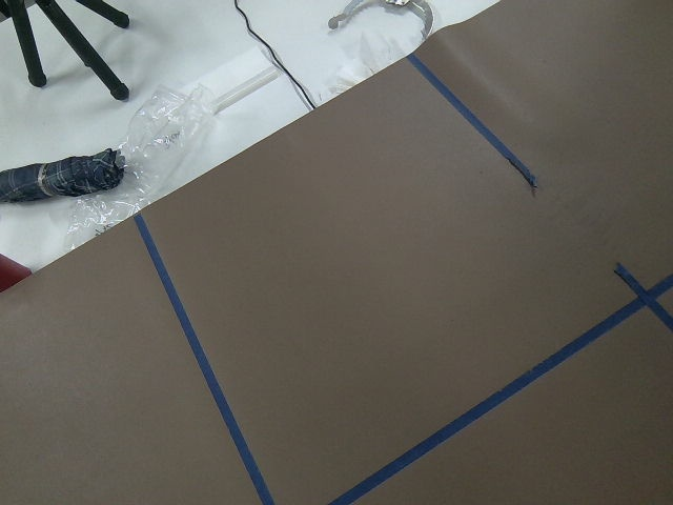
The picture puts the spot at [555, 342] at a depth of 463 mm.
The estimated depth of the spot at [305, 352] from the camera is 498 mm.
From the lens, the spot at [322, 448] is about 458 mm away.
